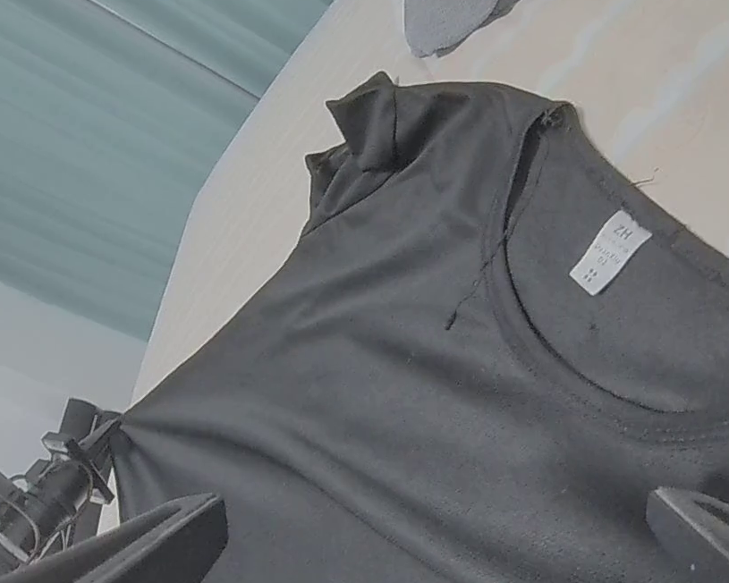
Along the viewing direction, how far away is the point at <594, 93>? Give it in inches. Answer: Its depth is about 7.7 in.
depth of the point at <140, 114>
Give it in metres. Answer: Roughly 1.647 m from the viewpoint.
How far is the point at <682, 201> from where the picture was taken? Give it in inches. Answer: It's 5.5 in away.
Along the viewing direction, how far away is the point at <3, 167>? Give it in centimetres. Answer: Depth: 174.7 cm.
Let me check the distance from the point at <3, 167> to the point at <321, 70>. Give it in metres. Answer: They're about 1.830 m apart.
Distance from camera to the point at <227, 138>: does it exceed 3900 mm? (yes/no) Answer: No
